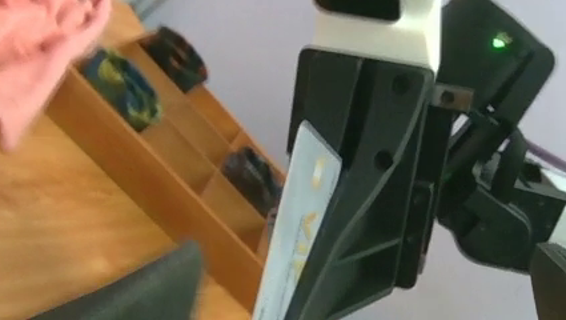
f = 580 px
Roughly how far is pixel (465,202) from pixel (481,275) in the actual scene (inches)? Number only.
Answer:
20.4
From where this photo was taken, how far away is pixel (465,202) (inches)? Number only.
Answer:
12.4
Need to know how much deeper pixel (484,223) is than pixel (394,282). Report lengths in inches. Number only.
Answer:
2.4
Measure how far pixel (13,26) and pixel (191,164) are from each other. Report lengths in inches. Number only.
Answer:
8.3
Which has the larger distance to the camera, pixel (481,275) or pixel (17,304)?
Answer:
pixel (481,275)
